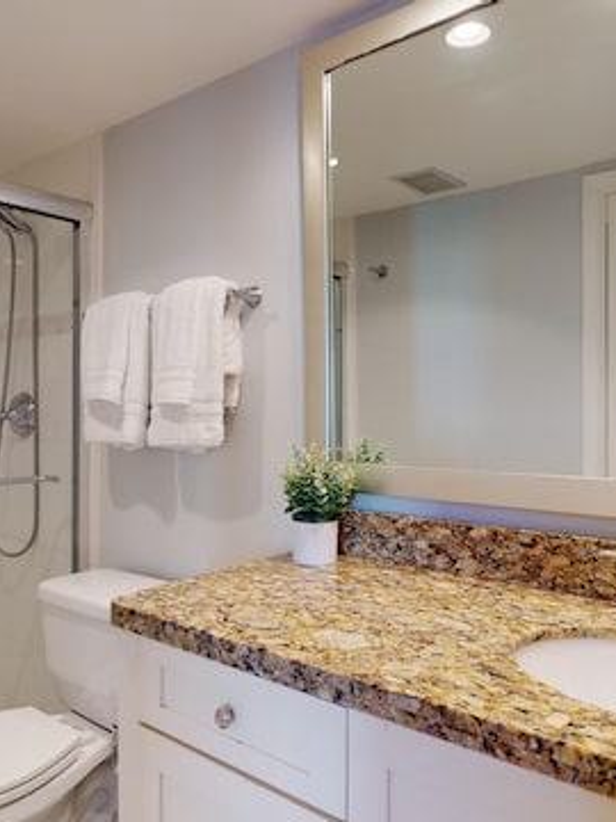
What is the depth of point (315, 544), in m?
1.417
